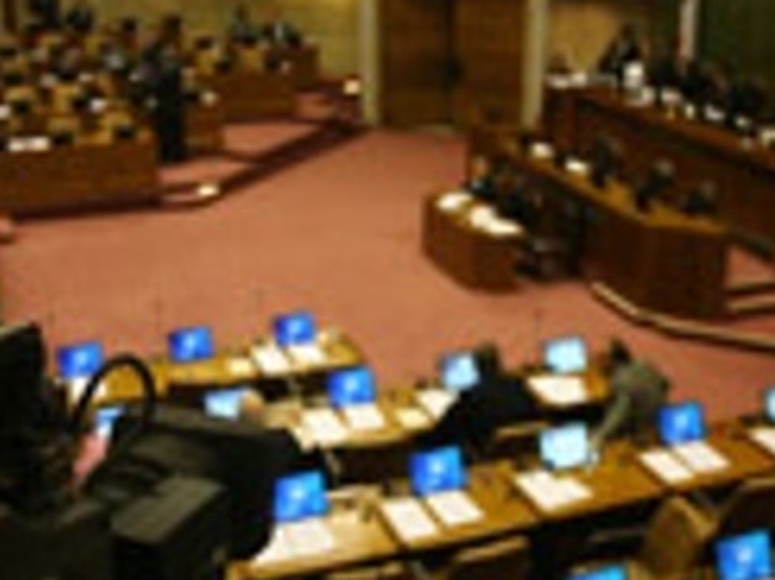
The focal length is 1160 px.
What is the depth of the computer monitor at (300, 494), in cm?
664.8
